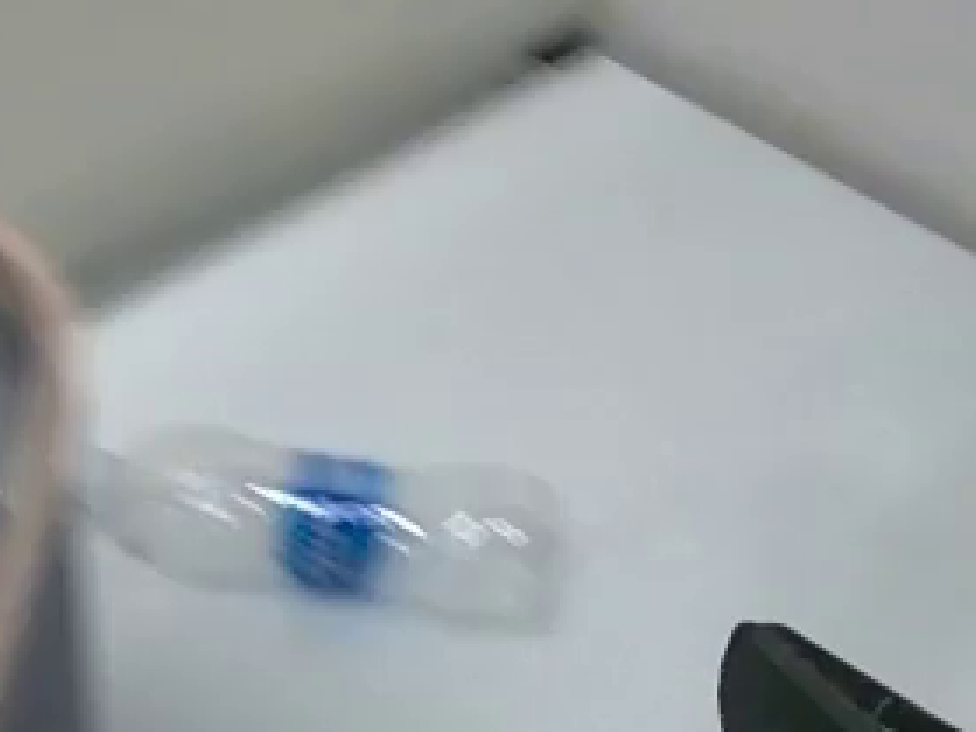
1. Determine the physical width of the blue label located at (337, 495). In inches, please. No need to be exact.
It's about 2 inches across.
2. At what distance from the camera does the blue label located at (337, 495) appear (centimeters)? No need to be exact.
Roughly 62 centimeters from the viewpoint.
